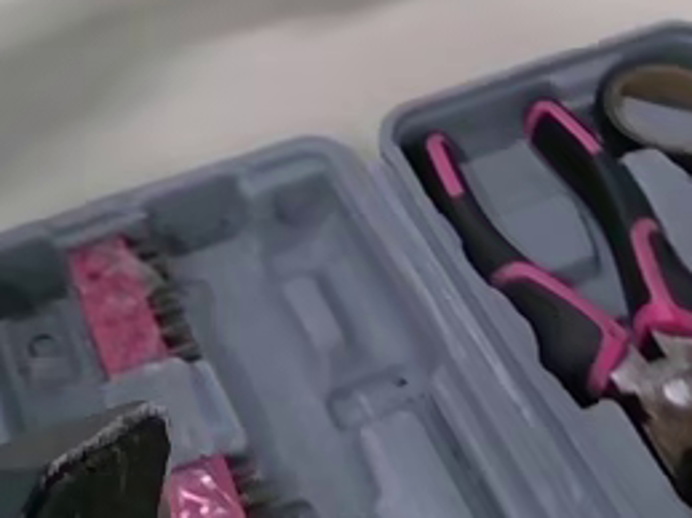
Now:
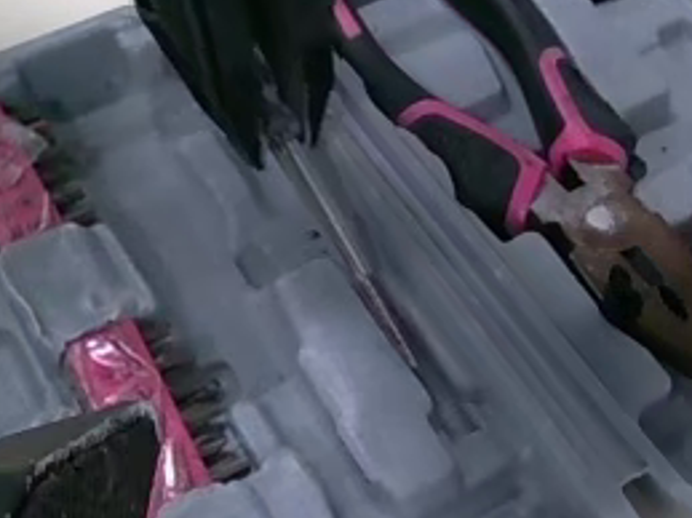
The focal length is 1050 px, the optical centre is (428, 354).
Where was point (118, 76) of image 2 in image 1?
[234, 216]
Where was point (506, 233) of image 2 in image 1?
[585, 400]
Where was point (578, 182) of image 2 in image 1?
[659, 354]
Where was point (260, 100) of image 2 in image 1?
moved
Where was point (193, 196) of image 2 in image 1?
[292, 338]
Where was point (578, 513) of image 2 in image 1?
out of view
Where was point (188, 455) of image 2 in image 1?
out of view
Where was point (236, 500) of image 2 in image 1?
out of view
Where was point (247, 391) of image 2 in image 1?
out of view
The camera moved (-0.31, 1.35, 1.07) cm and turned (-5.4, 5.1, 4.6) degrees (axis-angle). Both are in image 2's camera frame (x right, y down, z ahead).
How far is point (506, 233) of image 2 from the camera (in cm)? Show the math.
In image 1: (585, 400)
Lens distortion: small
With the camera's turn undone = (585, 400) rotated by (5.4, -5.1, -4.6) degrees = (490, 292)
Parallax in y = 292 - 233 = 59 px
Pixels from centre = 292 - 354 = -62 px
Depth = (focal length * move down - pixels from centre * move ahead) / parallax = (1050 * 1.35 - (-62) * 1.07) / 59 = (1417.5 - (-66.34)) / 59 = 1483.84 / 59 = 25.1 cm
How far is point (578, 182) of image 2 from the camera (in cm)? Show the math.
In image 1: (659, 354)
Lens distortion: small
With the camera's turn undone = (659, 354) rotated by (5.4, -5.1, -4.6) degrees = (559, 241)
Parallax in y = 241 - 182 = 59 px
Pixels from centre = 241 - 354 = -113 px
Depth = (focal length * move down - pixels from centre * move ahead) / parallax = (1050 * 1.35 - (-113) * 1.07) / 59 = (1417.5 - (-120.91)) / 59 = 1538.41 / 59 = 26.1 cm
